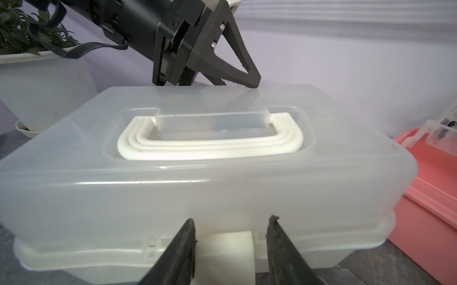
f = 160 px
How far is the white toolbox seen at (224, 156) from the tool's pointing line, up or down, in the wrist camera image? -> up 3.6 cm
How far do the fingertips need to slide left or right to match up with the white toolbox? -> left 0.3 cm
Along the tool's pointing axis, how far past the tip is the white toolbox? -> ~2.0 cm
